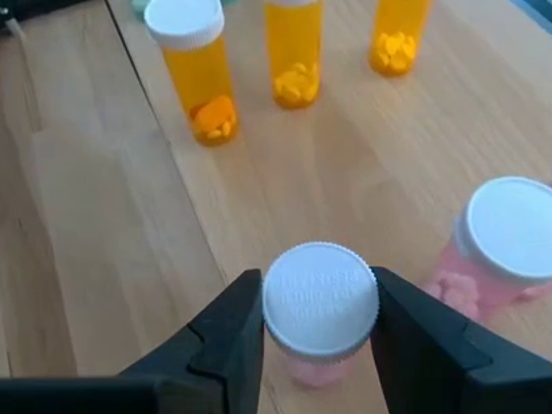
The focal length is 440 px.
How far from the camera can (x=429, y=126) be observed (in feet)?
0.63

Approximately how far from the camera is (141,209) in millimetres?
352

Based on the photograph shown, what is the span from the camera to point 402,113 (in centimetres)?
19.7

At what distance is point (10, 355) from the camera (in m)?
0.30

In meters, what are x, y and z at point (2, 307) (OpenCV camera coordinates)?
(-0.202, 0.074, 0.317)

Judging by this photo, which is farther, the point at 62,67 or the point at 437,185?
the point at 62,67

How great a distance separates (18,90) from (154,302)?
10.80 inches

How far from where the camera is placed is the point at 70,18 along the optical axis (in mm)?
479

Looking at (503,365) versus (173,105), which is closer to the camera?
(503,365)

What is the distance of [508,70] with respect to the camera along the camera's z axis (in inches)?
8.14

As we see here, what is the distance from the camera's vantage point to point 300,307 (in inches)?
3.64

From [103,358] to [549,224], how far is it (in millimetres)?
285

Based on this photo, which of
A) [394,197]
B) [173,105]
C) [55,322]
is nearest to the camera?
[394,197]

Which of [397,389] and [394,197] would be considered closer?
[397,389]

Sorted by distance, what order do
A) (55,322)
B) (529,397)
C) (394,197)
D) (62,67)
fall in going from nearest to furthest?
(529,397), (394,197), (55,322), (62,67)

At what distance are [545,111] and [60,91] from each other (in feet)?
1.34

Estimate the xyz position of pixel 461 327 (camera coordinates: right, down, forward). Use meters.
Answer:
(0.031, 0.020, 0.073)

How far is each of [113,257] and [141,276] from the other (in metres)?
0.03

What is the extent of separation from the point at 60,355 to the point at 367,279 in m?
0.28

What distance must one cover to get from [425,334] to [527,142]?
15.0 cm

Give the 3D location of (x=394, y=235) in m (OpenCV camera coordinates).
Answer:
(0.046, 0.011, 0.168)

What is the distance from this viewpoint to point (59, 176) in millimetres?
374

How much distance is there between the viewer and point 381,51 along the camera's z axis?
0.673ft
